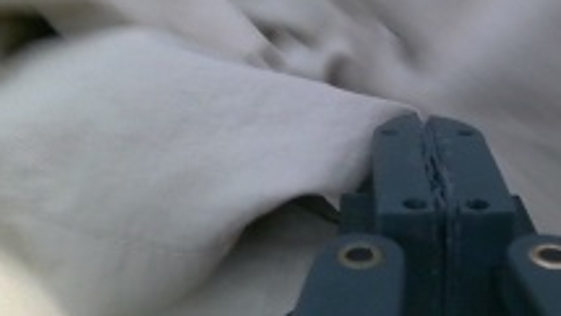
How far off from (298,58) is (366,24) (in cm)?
2.3

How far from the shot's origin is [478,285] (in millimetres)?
82

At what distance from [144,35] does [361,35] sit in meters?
0.06

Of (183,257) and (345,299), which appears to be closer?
(345,299)

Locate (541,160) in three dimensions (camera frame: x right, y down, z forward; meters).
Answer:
(0.063, 0.001, 0.129)

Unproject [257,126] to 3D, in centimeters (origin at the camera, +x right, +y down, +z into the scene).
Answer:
(-0.5, -0.7, 13.4)

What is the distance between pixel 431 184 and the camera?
90 millimetres

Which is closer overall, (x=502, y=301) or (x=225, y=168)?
(x=502, y=301)

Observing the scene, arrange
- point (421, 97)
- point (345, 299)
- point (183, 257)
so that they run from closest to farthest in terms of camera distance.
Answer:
point (345, 299), point (183, 257), point (421, 97)

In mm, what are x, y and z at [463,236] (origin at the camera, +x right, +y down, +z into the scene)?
(27, 12, 81)

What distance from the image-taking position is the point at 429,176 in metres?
0.09

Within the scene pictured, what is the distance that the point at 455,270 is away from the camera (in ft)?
0.27

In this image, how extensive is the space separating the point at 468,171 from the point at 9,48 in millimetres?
151

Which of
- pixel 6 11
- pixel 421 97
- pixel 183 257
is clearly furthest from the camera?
pixel 6 11

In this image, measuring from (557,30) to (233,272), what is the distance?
98mm

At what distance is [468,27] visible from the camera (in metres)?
0.15

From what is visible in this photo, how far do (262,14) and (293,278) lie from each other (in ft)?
0.30

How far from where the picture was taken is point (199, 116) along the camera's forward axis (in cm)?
13.9

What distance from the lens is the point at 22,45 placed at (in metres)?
0.18

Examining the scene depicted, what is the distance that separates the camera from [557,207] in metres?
0.12

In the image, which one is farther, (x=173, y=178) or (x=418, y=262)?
(x=173, y=178)

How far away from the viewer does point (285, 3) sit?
0.594 feet

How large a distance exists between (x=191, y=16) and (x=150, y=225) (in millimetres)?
76
